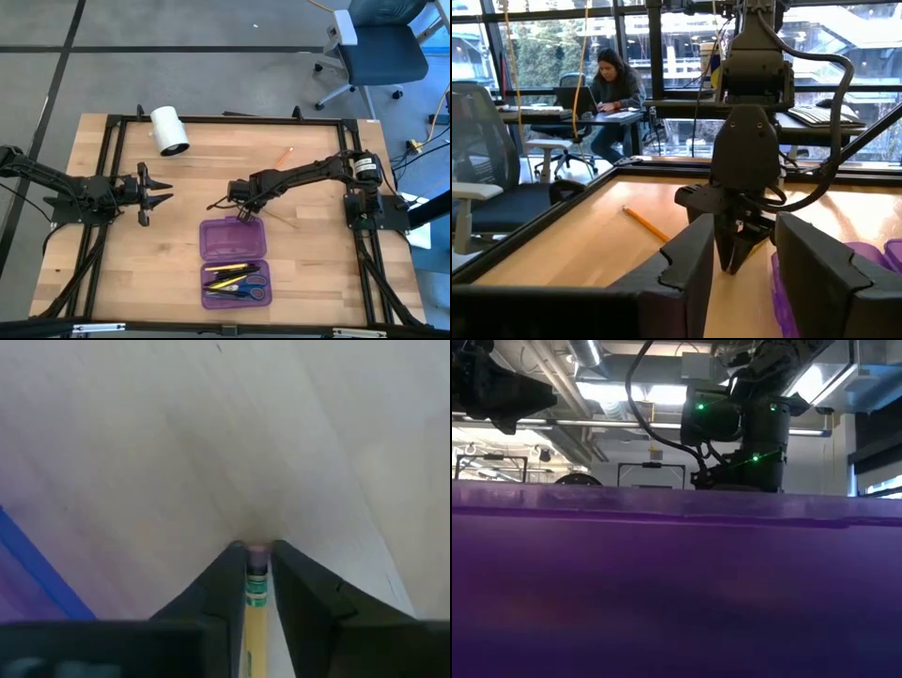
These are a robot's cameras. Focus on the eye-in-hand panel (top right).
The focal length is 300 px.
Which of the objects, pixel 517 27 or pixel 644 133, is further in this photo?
pixel 517 27

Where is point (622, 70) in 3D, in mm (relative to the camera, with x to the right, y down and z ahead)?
(-444, -814, 2562)

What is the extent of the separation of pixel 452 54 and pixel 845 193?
14.635 feet

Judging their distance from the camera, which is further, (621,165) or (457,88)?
(457,88)

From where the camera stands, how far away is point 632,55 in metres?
3.437

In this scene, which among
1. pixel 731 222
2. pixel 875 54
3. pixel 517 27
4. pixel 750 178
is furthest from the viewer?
pixel 517 27

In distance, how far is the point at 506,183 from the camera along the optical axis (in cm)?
168.2

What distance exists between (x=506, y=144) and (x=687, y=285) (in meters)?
1.960

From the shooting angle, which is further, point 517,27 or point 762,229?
point 517,27

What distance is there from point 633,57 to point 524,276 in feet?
10.917

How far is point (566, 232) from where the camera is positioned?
53.4cm

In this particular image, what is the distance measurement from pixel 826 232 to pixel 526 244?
1.606 ft

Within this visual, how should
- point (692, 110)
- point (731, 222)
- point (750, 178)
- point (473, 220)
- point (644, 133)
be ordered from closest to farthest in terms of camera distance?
1. point (750, 178)
2. point (731, 222)
3. point (692, 110)
4. point (473, 220)
5. point (644, 133)

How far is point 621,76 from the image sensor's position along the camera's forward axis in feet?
8.401

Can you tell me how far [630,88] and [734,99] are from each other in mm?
2317

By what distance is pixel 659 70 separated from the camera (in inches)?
44.25

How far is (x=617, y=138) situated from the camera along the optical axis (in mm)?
2588

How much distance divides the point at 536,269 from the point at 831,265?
0.455m

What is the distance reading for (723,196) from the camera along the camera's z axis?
1.093ft

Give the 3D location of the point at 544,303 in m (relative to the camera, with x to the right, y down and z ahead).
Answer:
(-0.015, 0.016, 0.037)

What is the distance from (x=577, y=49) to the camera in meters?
3.474

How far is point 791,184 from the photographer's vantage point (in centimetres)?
68.9

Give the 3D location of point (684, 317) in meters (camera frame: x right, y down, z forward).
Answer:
(0.002, 0.030, 0.061)
